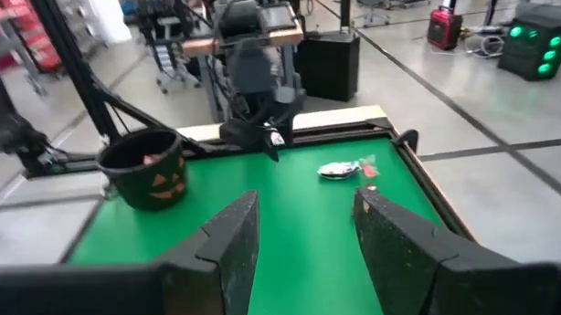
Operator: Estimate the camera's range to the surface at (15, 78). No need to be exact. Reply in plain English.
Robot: It's about 3.7 meters away.
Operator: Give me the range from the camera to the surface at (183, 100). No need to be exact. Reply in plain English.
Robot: It's about 3.1 meters away.
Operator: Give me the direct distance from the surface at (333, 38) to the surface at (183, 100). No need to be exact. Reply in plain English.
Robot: I get 1.6 meters.
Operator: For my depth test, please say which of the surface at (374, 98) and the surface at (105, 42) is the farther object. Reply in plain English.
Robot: The surface at (105, 42) is deeper.
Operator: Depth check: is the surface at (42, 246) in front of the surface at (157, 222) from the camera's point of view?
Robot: no
